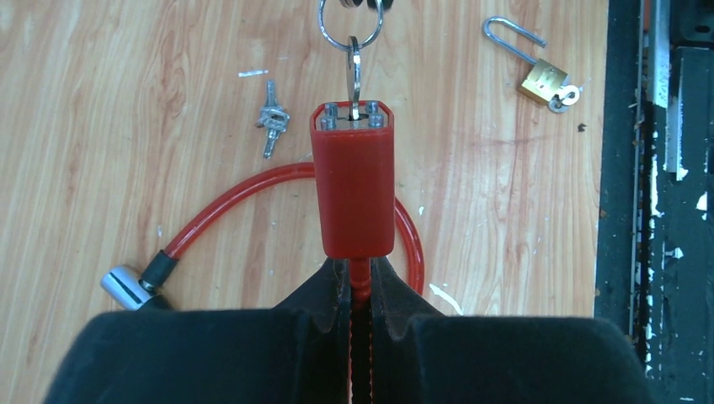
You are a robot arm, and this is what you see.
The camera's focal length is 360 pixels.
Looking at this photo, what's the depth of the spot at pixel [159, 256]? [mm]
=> 284 millimetres
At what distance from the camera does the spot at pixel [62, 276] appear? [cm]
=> 30.4 centimetres
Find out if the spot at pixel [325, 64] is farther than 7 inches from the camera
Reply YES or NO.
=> YES
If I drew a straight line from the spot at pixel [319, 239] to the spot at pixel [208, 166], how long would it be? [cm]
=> 11.5 centimetres
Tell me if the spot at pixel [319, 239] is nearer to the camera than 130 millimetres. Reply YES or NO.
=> NO
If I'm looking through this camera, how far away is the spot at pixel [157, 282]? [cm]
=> 28.4 centimetres
